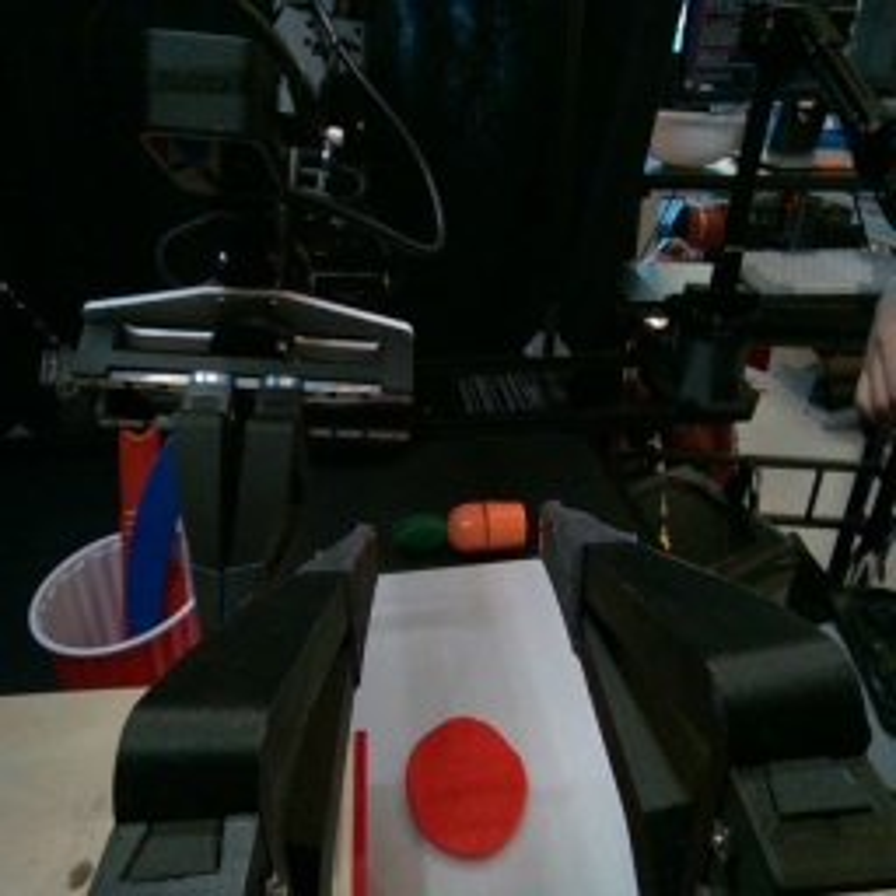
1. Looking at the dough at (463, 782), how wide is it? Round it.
Roughly 8 centimeters
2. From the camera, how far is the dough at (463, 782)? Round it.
Roughly 35 centimeters
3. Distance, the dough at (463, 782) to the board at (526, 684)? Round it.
Roughly 9 centimeters
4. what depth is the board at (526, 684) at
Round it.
Roughly 42 centimeters
